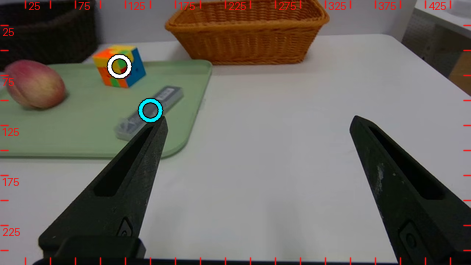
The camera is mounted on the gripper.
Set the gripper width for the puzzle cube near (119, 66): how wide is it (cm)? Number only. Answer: 7.6
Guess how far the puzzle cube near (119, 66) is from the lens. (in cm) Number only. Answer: 40.0
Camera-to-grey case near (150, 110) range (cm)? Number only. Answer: 33.8
